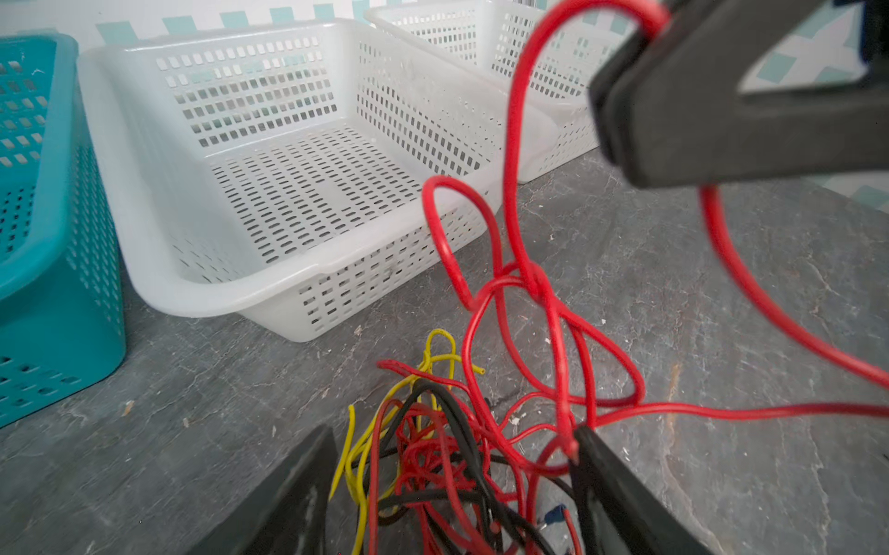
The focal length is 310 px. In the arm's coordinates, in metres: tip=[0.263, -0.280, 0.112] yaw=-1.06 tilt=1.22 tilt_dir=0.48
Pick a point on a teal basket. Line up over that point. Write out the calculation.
Teal basket: at (84, 332)
Going straight down, the gripper lands at: (438, 501)
Offset right in the picture: about -0.197 m
Offset up in the picture: about 0.069 m
Picture right, in the arm's axes = (cos(yaw), sin(yaw)) = (cos(-1.06), sin(-1.06)) = (0.489, -0.872)
Picture up, in the arm's axes = (-sin(yaw), cos(yaw)) = (0.872, 0.489)
Move = offset right * picture right + offset up * picture up = -0.197 * (0.489, -0.872) + 0.069 * (0.872, 0.489) = (-0.036, 0.206) m
Goal = tip + move = (0.263, -0.280) + (-0.036, 0.206) = (0.227, -0.074) m
Length of the move = sqrt((-0.036)^2 + 0.206^2) = 0.209 m
Lined up already (within 0.02 m)? 0.209 >= 0.02, so no
